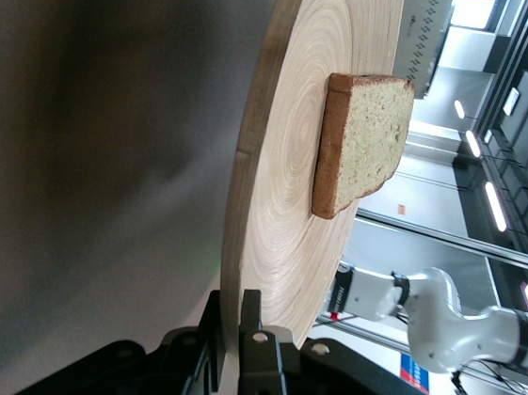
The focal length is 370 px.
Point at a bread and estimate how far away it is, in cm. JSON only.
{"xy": [369, 108], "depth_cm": 23.9}
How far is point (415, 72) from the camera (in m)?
0.609
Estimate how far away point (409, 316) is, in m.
0.816
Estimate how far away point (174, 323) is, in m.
0.278
